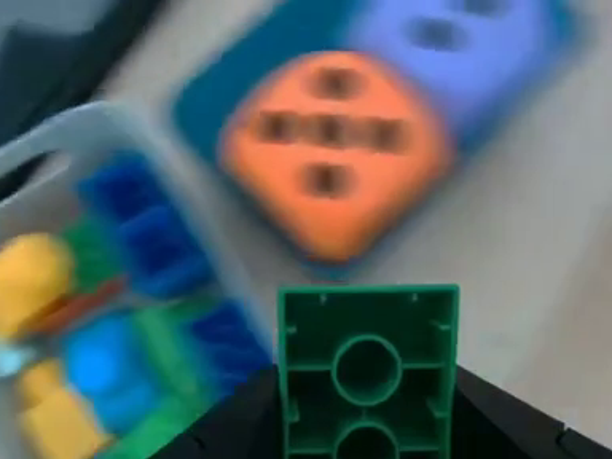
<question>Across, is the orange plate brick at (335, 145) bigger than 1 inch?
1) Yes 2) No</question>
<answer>1)</answer>
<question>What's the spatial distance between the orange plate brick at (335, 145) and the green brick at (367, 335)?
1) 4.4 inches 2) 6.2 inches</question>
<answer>2)</answer>
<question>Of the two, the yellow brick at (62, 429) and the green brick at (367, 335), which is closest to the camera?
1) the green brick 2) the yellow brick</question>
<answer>1)</answer>
